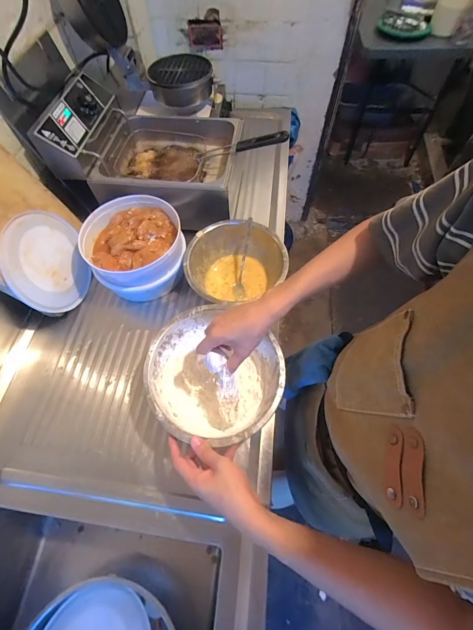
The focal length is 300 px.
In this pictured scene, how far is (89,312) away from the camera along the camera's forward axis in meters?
0.68

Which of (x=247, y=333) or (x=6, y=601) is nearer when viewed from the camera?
(x=247, y=333)

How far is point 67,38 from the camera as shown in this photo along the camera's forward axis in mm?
685

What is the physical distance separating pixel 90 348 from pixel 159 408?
26.0 centimetres

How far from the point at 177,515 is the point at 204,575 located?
308 mm

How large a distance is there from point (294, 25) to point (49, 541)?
1511mm

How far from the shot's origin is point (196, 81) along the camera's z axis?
30.04 inches

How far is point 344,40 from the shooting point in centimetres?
96.6

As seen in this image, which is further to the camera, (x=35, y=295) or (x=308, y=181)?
(x=308, y=181)

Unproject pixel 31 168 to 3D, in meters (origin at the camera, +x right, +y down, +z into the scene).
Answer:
(-0.469, -0.339, 0.651)

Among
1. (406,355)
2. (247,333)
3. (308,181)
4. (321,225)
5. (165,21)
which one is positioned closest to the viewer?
(406,355)

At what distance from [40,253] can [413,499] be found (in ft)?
2.26

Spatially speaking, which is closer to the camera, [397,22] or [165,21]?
[165,21]

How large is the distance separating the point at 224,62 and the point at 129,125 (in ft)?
1.80

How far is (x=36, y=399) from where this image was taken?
628 millimetres

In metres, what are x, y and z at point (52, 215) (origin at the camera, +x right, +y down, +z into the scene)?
(-0.404, -0.222, 0.635)

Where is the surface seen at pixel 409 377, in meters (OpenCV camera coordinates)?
(0.163, 0.056, 0.299)

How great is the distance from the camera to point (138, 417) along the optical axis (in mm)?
596

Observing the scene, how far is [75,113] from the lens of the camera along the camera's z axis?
0.64 metres

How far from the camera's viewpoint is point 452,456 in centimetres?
25.6

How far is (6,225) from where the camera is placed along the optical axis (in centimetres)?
53.5

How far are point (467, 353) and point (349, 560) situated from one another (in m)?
0.28

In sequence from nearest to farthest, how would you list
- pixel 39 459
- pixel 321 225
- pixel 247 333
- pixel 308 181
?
pixel 247 333 → pixel 39 459 → pixel 308 181 → pixel 321 225
